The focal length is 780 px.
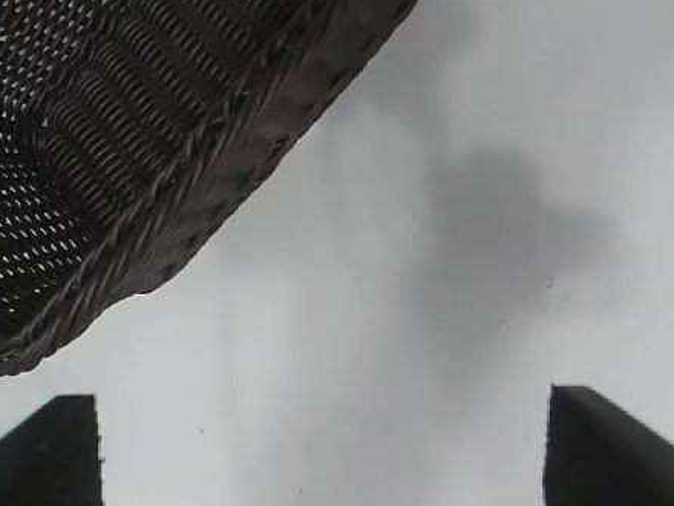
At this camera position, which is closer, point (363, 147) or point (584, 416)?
point (584, 416)

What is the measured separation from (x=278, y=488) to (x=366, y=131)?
0.17 m

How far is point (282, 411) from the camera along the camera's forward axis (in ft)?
1.17

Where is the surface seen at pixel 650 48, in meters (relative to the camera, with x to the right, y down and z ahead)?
(0.120, -0.079, 0.309)

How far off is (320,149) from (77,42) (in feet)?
0.47

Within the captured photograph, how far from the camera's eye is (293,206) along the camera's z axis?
0.37m

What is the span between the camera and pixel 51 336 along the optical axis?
0.30 meters

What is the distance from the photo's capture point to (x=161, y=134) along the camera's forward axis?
39.7cm

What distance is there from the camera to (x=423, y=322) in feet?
1.10

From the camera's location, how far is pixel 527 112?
325 mm

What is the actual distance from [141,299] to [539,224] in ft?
0.66

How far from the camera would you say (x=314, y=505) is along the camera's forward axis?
0.34m

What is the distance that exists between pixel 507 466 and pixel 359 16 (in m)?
0.18

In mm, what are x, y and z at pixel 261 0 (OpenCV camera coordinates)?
(-36, -120, 372)

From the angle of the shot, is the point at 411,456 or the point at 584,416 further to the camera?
the point at 411,456

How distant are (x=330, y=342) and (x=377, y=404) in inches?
1.36

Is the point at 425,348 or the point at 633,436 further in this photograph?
the point at 425,348

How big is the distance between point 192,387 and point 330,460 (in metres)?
0.08

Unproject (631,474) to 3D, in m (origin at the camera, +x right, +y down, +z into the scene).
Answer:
(0.034, 0.026, 0.094)

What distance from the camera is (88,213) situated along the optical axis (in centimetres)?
40.9

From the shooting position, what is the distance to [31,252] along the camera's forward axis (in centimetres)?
38.0
